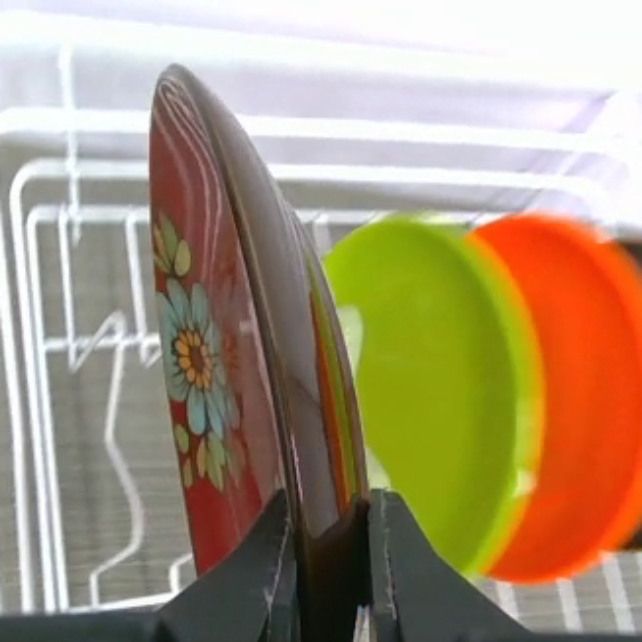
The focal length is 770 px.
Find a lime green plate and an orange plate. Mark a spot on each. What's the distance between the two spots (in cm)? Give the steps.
Lime green plate: pixel (436, 319), depth ≈ 27.3 cm
Orange plate: pixel (601, 328), depth ≈ 27.4 cm
Difference across the image ≈ 5.9 cm
Depth difference = 27.4 - 27.3 = 0.1 cm
Straight-line distance = √(difference across the image² + depth difference²) = √(5.9² + 0.1²) = 5.9 cm
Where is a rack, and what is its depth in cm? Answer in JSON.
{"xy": [366, 132], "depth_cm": 36.2}
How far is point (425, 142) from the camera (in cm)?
36.5
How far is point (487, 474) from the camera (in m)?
0.250
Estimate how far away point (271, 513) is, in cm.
12.3
